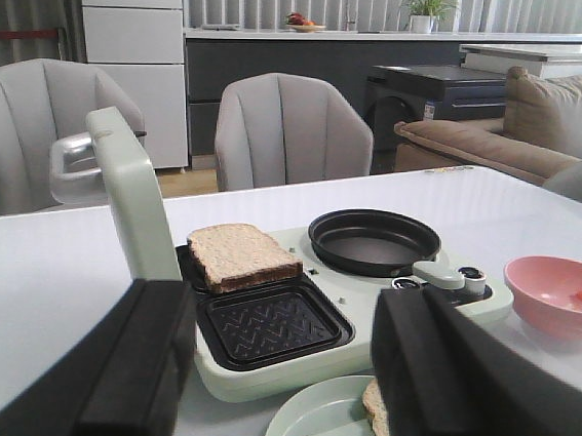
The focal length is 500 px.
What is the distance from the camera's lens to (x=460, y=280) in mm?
506

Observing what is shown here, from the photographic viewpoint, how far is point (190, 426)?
0.45m

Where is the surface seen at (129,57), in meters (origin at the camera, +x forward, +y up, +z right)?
(3.052, 0.980, -0.985)

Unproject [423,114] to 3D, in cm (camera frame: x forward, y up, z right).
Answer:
(216.8, 44.8, 57.2)

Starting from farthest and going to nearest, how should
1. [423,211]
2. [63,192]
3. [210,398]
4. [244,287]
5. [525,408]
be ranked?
[423,211] → [244,287] → [210,398] → [63,192] → [525,408]

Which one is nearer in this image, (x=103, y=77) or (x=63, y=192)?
(x=63, y=192)

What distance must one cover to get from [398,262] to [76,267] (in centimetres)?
43.6

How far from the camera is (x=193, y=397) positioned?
47.8 cm

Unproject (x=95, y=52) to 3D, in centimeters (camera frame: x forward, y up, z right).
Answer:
(299.5, 99.1, -117.0)

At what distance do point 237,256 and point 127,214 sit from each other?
0.25 m

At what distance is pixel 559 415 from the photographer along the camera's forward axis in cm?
6.8

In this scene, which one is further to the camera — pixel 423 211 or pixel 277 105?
pixel 277 105

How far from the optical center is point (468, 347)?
0.09m

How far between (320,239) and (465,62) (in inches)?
90.96

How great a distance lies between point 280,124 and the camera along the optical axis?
150.7cm

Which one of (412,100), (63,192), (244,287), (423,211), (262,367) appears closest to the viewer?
(63,192)

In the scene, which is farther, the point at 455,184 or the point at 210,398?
the point at 455,184

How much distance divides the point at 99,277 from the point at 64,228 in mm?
184

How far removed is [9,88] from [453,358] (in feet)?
5.64

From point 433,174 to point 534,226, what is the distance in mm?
295

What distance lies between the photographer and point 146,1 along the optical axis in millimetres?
2956

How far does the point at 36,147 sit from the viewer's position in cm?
158.6

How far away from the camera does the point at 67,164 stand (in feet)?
1.45
